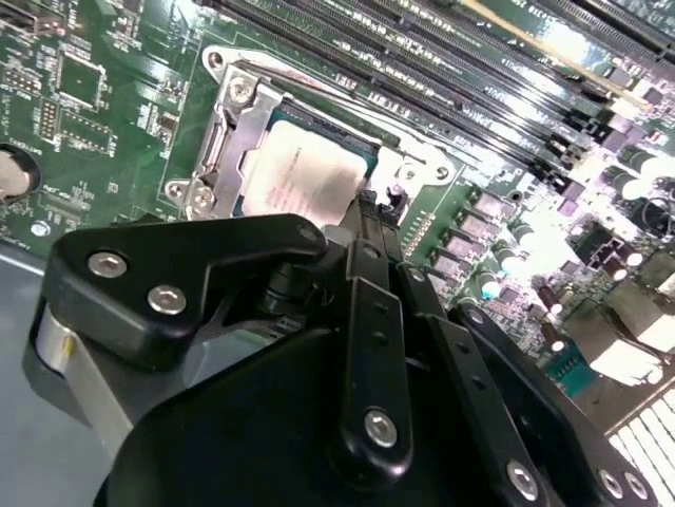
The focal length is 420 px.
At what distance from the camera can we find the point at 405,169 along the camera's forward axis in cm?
16.0

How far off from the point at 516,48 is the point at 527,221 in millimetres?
68

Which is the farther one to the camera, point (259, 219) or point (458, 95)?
point (458, 95)

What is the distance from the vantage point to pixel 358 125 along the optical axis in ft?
0.51

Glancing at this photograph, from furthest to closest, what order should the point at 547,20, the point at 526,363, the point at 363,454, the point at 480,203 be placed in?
the point at 480,203 → the point at 547,20 → the point at 526,363 → the point at 363,454

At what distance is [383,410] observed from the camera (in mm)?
66

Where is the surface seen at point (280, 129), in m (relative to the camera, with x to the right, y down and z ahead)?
(-0.020, -0.044, 0.153)

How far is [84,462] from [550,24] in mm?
339

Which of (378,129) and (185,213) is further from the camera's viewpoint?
(185,213)

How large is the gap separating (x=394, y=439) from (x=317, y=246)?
5.8 cm

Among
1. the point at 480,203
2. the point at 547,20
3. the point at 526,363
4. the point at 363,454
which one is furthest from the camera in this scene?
the point at 480,203

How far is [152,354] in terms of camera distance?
6.8 cm

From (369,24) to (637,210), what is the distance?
0.418 ft

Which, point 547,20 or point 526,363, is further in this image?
point 547,20

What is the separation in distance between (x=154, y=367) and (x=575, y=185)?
0.470 ft

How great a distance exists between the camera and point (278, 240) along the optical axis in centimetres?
10.3

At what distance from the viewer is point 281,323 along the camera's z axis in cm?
11.2

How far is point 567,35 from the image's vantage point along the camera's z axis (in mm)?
138

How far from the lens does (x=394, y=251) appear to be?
0.438 feet

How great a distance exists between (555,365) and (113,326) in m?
0.21

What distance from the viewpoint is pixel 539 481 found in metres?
0.07

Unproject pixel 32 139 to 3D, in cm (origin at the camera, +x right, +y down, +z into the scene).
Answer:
(-12.4, -4.5, 16.9)

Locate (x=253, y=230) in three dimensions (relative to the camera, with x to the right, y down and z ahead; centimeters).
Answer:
(-2.0, -0.5, 10.2)
